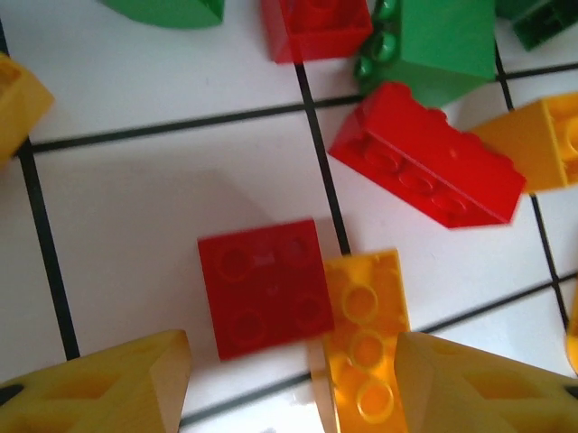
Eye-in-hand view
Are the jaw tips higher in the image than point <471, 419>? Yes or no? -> Yes.
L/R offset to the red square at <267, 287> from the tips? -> The lateral shift required before the jaws line up with the red square at <267, 287> is 6 mm left.
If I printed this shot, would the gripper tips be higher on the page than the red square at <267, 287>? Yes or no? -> No.
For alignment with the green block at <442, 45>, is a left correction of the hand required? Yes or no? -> No.
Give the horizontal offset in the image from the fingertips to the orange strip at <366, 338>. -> Lining my fingers up with the orange strip at <366, 338> takes a sideways move of 25 mm right.
